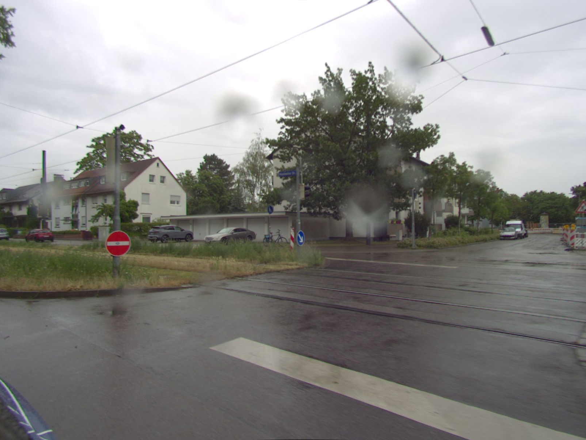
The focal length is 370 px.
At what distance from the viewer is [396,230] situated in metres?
34.9

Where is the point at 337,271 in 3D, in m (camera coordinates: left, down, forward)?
(-1.47, 1.63, 11.99)

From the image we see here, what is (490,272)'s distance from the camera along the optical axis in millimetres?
10652

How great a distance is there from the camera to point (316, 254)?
1332cm

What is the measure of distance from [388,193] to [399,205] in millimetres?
2369

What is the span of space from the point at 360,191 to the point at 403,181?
3547mm

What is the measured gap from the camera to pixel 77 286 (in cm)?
810

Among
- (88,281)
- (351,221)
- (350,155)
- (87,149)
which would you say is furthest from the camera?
(87,149)

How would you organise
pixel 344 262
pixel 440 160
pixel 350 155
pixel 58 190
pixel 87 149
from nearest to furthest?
pixel 344 262 < pixel 350 155 < pixel 440 160 < pixel 58 190 < pixel 87 149

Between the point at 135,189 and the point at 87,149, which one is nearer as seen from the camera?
the point at 135,189

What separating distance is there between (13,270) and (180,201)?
4551 cm

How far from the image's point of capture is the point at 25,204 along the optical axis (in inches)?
2637

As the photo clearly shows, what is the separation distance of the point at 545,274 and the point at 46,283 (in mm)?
12890

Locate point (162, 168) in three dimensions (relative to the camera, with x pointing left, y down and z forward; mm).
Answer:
(18318, -7063, 52063)

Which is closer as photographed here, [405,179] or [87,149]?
[405,179]

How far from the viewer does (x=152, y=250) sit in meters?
19.9

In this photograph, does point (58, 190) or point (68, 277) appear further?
point (58, 190)

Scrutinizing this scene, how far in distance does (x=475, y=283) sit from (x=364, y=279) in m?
2.77

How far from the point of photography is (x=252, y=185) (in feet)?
182

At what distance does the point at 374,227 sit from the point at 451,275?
934 inches

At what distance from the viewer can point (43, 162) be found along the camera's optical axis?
49.4 meters

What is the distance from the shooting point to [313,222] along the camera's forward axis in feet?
110

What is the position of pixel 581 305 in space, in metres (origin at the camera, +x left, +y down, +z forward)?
(-17.19, 4.93, 21.27)
